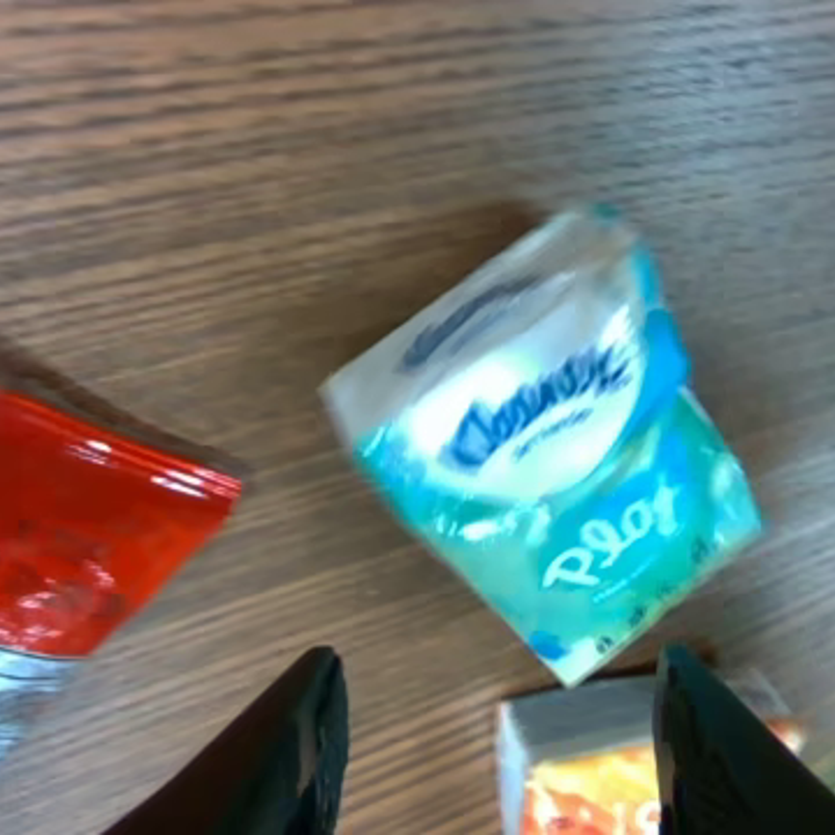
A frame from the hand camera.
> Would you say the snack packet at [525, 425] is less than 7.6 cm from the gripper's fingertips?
Yes.
